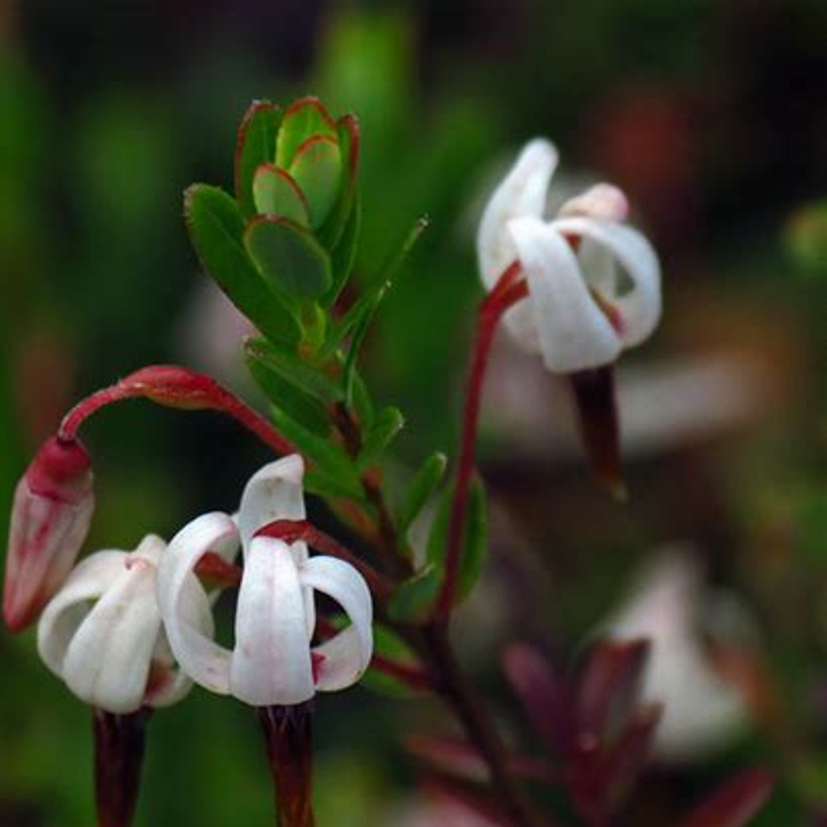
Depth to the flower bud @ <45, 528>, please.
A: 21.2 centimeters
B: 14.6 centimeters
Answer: B: 14.6 centimeters
